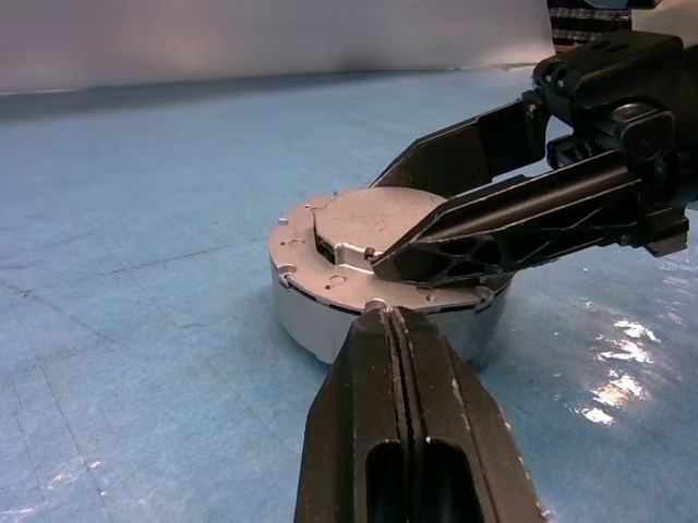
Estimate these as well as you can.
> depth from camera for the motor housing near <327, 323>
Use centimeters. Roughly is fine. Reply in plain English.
In camera coordinates, the motor housing near <327, 323> has a depth of 13 centimeters.
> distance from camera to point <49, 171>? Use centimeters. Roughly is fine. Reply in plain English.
From the viewpoint of this photo, point <49, 171> is 31 centimeters away.
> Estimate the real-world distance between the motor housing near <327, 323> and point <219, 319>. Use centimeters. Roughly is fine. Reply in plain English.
The distance of the motor housing near <327, 323> from point <219, 319> is about 7 centimeters.
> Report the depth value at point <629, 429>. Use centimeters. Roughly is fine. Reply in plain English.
Point <629, 429> lies at roughly 14 centimeters from the camera.
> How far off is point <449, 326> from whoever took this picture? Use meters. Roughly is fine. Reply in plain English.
Relative to the camera, point <449, 326> sits at a depth of 0.13 meters.
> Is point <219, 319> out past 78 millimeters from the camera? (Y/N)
Y
